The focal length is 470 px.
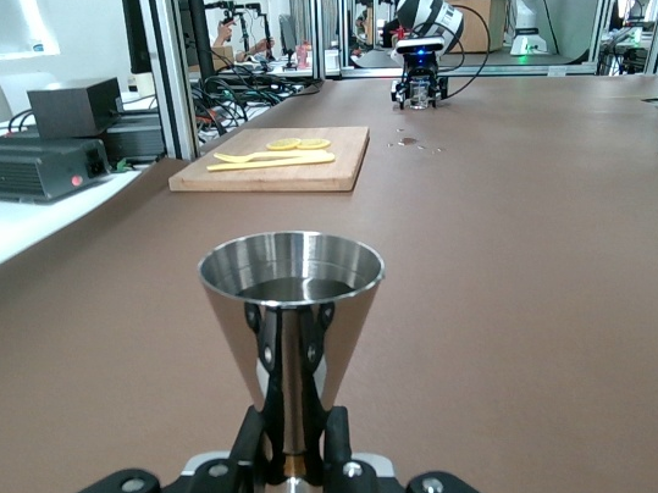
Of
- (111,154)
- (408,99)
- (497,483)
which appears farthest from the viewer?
(408,99)

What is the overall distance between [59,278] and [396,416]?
313 mm

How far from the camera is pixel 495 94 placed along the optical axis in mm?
1327

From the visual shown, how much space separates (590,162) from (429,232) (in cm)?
35.5

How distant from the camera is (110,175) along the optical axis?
703mm

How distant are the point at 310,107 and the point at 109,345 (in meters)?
1.00

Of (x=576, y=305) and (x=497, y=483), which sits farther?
(x=576, y=305)

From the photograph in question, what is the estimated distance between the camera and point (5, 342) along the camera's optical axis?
31.5cm

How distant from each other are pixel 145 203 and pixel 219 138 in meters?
0.37

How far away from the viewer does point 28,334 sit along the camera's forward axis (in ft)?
1.06

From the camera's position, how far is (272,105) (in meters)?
1.37

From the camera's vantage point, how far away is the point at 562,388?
257 mm

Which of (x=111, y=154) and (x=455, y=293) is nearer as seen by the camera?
(x=455, y=293)

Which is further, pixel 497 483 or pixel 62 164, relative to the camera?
pixel 62 164

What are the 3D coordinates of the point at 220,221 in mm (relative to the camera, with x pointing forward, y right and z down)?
(505, -116, -27)

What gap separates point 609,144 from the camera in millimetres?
756

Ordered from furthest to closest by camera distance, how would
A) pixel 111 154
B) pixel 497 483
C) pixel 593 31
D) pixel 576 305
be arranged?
pixel 593 31, pixel 111 154, pixel 576 305, pixel 497 483

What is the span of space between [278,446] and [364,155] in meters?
0.65

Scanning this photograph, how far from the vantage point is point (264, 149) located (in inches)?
28.56

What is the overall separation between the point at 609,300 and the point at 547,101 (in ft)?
3.24

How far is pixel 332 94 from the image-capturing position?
1.47 m

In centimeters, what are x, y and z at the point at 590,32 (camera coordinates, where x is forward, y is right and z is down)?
(228.5, 125.9, -103.3)

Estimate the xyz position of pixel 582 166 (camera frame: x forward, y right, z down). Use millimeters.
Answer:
(646, 347, -109)
